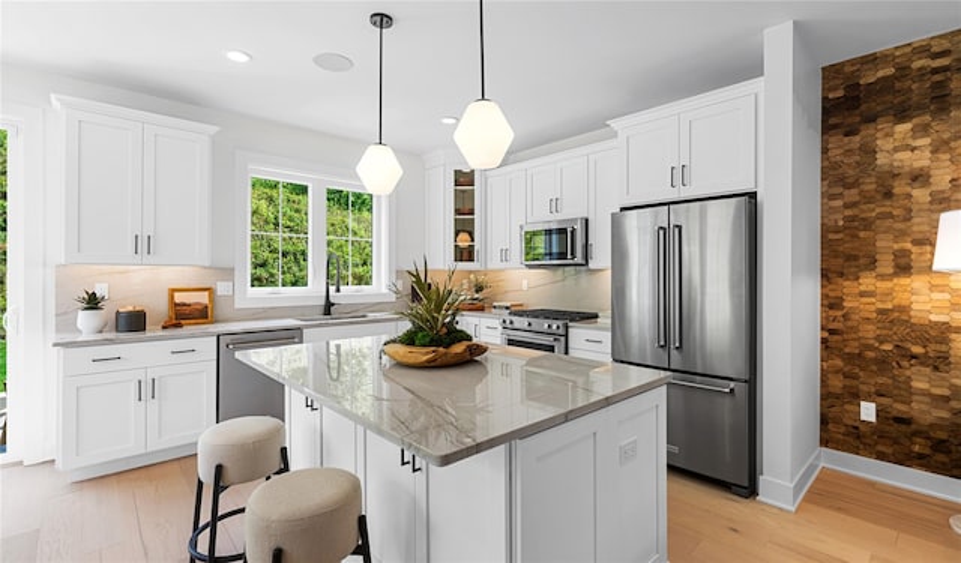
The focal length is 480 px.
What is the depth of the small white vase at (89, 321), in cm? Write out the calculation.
Endpoints: (76, 321), (106, 321)
True size ≈ 19.8 cm
Apparent size = 106 − 76 = 30 px
Distance from the camera = focal length × true size / apparent size = 480 × 19.8 / 30 = 316.8 cm
